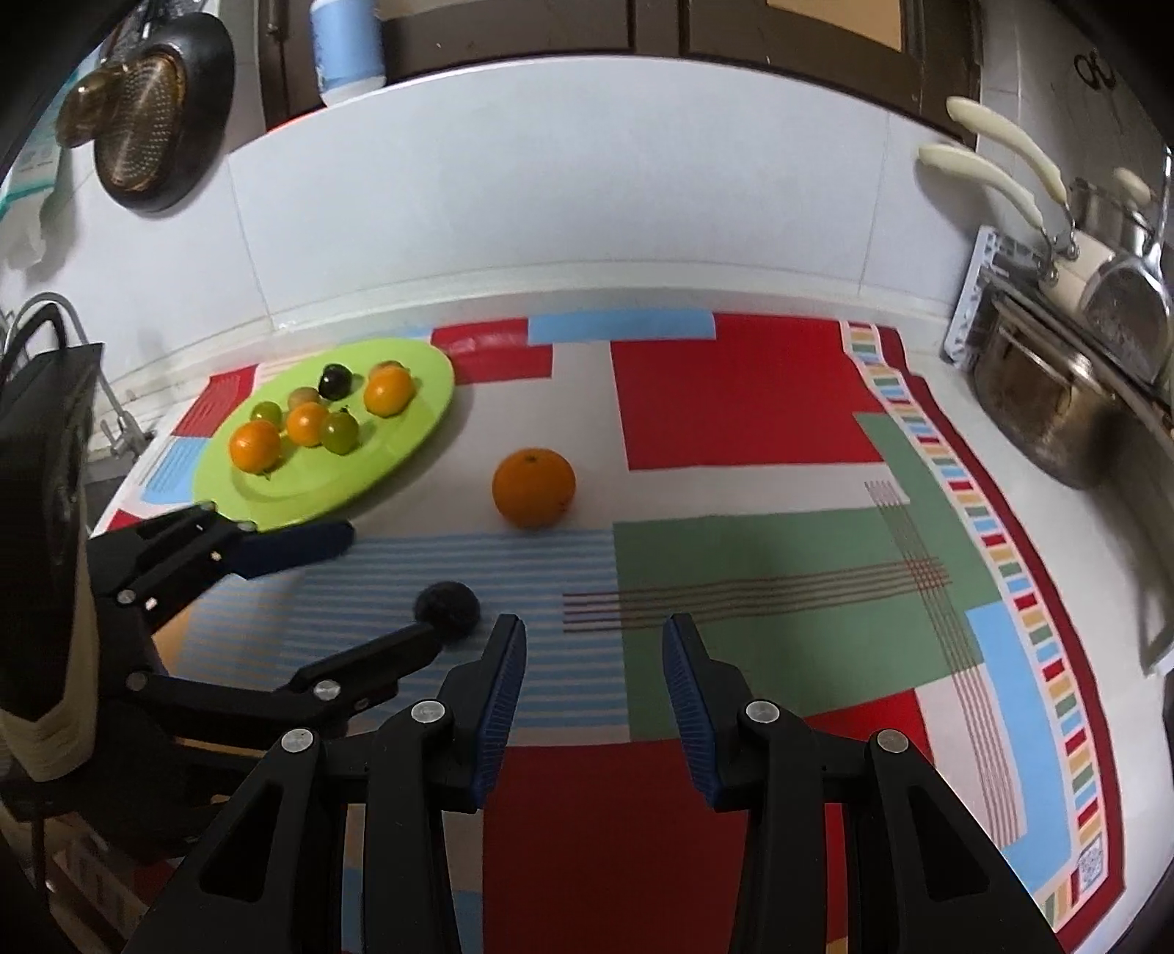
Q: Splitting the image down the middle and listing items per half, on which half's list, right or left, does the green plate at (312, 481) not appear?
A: right
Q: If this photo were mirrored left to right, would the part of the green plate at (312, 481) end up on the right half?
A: yes
